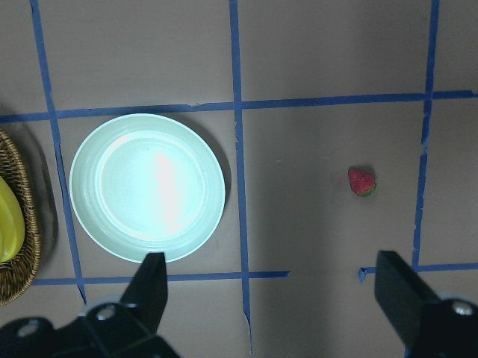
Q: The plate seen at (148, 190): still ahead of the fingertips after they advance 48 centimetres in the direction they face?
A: no
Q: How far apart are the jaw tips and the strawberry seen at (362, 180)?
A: 31.0 centimetres
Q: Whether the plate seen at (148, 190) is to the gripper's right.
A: no
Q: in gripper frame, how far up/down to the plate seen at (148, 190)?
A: 4.1 centimetres down
